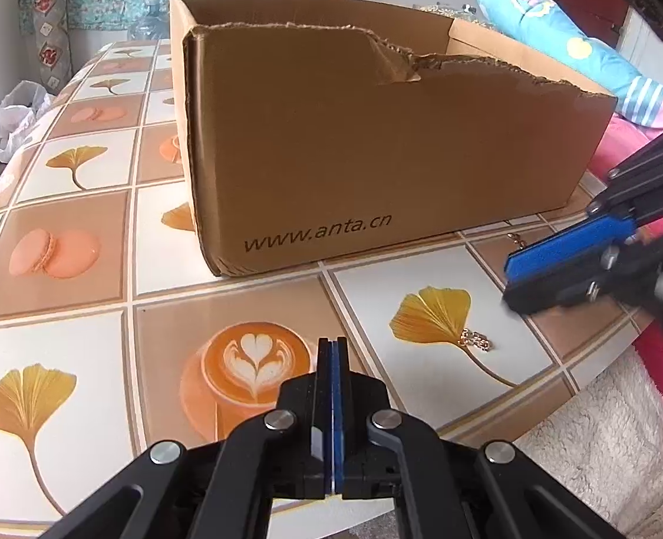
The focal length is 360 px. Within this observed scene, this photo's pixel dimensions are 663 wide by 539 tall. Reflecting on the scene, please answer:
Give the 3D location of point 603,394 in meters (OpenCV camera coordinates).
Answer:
(0.188, 0.088, 0.187)

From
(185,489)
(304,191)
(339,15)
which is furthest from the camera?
(339,15)

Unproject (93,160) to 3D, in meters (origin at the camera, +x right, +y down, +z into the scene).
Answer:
(-0.181, -0.082, 0.223)

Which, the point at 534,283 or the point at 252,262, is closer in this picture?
the point at 534,283

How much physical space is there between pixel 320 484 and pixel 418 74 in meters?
0.137

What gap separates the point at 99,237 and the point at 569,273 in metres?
0.226

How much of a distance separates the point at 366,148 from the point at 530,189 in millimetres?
151

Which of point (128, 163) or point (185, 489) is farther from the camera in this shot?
point (128, 163)

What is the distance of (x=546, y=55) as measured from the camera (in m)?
0.242

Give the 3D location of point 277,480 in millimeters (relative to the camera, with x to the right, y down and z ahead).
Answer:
(-12, 46, 68)

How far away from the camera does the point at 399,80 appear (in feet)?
0.401

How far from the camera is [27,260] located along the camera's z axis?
151 mm

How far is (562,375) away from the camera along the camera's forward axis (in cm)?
15.5

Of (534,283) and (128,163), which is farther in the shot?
(128,163)

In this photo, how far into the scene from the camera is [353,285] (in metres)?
0.181

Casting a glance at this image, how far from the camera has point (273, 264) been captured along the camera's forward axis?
17.4 centimetres

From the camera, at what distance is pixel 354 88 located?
11.9 cm

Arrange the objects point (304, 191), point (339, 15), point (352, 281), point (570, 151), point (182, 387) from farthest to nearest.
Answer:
point (339, 15), point (570, 151), point (352, 281), point (304, 191), point (182, 387)

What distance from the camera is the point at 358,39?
10.5cm

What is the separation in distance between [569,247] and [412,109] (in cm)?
8.3

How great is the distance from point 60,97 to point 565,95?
506 millimetres

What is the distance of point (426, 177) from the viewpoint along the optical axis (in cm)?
17.2

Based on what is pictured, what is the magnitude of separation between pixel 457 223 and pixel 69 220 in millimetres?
244
